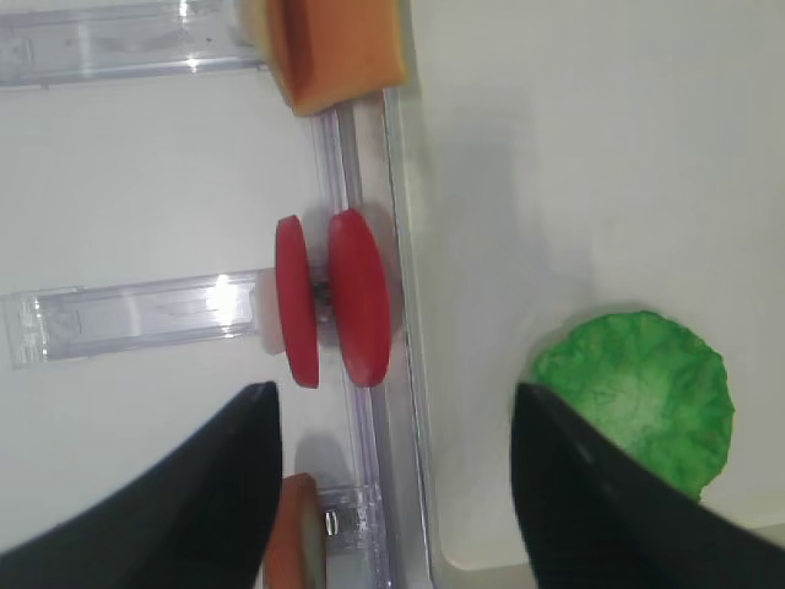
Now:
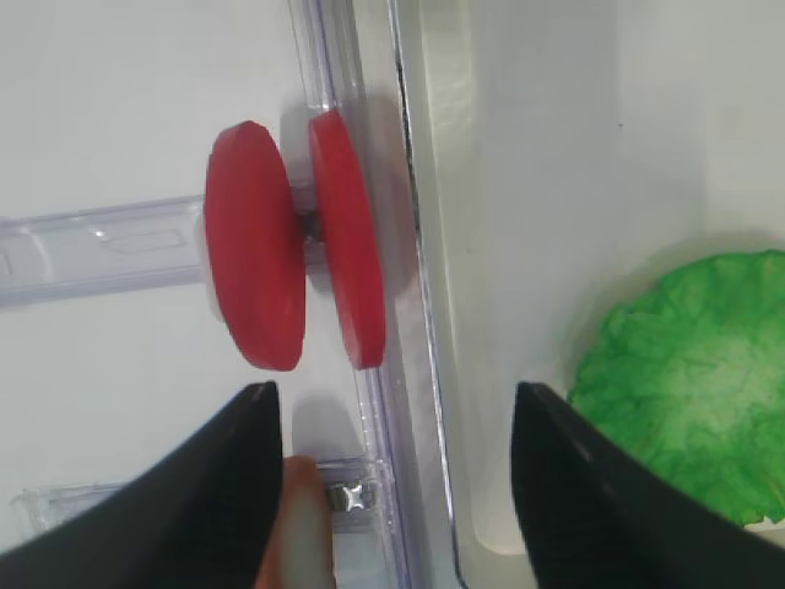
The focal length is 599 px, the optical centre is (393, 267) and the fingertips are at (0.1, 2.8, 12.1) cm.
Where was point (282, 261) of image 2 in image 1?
[309, 313]
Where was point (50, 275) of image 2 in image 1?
[116, 332]
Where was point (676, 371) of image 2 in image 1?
[587, 400]
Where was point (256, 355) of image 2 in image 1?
[301, 378]
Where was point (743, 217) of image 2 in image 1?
[623, 290]
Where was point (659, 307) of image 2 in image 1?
[572, 352]
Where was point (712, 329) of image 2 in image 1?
[610, 368]
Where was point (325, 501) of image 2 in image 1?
[322, 521]
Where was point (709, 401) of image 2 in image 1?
[613, 424]
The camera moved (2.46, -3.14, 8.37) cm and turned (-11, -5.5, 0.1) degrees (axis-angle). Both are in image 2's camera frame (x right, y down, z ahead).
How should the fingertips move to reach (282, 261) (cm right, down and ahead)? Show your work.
In image 1: (309, 313)
Lens distortion: small
Corrected for the turn = (309, 313) rotated by (11, 5.5, -0.1) degrees = (367, 198)
Disparity in x = 367 - 282 = 85 px
Pixels from centre = 367 - 393 = -26 px
Depth = (focal length * move right - pixels from centre * move ahead) / disparity = (599 * 2.46 - (-26) * 8.37) / 85 = (1473.54 - (-217.62)) / 85 = 1691.16 / 85 = 19.9 cm
Right of the camera = (x - centre x) * depth / focal length = (282 - 393) * 19.9 / 599 = -3.7 cm
Down from the camera = (y - centre y) * depth / focal length = (261 - 267) * 19.9 / 599 = -0.2 cm
Offset = (right, down, depth) - fingertips = (-3.7, -0.2, 19.9) - (0.1, 2.8, 12.1) = (-3.8, -3.0, 7.8) cm
Between the fingers? no
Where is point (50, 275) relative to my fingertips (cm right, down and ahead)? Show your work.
In image 1: (116, 332)
Lens distortion: small
Corrected for the turn = (116, 332) rotated by (11, 5.5, -0.1) degrees = (184, 217)
Disparity in x = 184 - 50 = 134 px
Pixels from centre = 184 - 393 = -209 px
Depth = (focal length * move right - pixels from centre * move ahead) / disparity = (599 * 2.46 - (-209) * 8.37) / 134 = (1473.54 - (-1749.33)) / 134 = 3222.87 / 134 = 24.1 cm
Right of the camera = (x - centre x) * depth / focal length = (50 - 393) * 24.1 / 599 = -13.8 cm
Down from the camera = (y - centre y) * depth / focal length = (275 - 267) * 24.1 / 599 = 0.3 cm
Offset = (right, down, depth) - fingertips = (-13.8, 0.3, 24.1) - (0.1, 2.8, 12.1) = (-13.9, -2.5, 12.0) cm
Between the fingers? no
